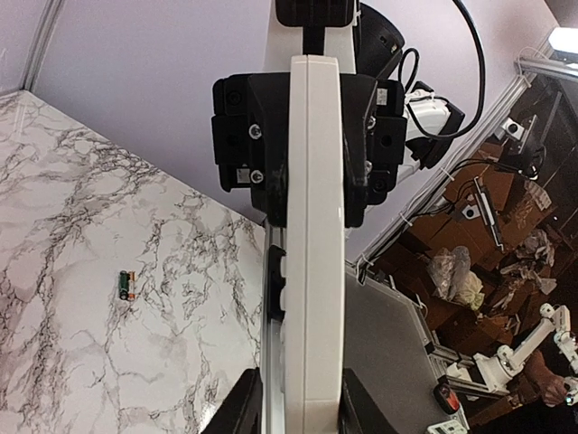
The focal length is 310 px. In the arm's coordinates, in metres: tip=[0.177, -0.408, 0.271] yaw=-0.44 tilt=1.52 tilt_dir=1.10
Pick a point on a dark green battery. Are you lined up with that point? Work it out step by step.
Dark green battery: at (123, 279)
Going straight down, the gripper lands: below the image
Error right in the image ≈ -0.115 m
Error up in the image ≈ 0.222 m
Image right, in the arm's axes = (cos(yaw), sin(yaw)) = (cos(-0.44), sin(-0.44)) = (0.905, -0.426)
Image up, in the arm's axes = (-sin(yaw), cos(yaw)) = (0.426, 0.905)
Move = error right × image right + error up × image up = -0.115 × (0.905, -0.426) + 0.222 × (0.426, 0.905) = (-0.010, 0.250) m
Target = tip + move = (0.177, -0.408) + (-0.010, 0.250) = (0.167, -0.158) m
Distance to move = √((-0.010)² + 0.250²) = 0.250 m
Lined up (within 0.02 m)? 0.250 ≥ 0.02, so no
